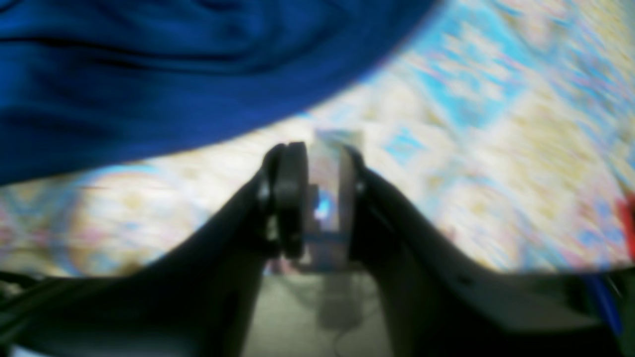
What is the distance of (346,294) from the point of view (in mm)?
197

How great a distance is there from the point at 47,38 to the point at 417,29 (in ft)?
0.82

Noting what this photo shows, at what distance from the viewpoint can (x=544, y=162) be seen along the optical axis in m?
0.23

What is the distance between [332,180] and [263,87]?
81 mm

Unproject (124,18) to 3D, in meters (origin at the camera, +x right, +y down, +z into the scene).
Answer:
(-0.124, -0.103, 0.173)

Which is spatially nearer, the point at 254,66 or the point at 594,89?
the point at 254,66

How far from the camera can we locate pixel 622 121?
0.799 ft

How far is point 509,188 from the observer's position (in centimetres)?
22.1

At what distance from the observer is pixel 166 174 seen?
179 millimetres

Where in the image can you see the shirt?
(149, 64)

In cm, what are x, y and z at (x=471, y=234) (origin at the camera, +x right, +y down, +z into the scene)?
(12.1, 4.4, 21.4)

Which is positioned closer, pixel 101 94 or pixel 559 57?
pixel 101 94

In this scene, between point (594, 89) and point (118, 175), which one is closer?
point (118, 175)

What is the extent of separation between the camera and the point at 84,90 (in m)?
0.17

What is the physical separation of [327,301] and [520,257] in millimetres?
162

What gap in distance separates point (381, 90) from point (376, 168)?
5.9 centimetres

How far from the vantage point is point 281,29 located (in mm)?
191

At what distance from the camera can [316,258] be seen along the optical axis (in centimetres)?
19.4
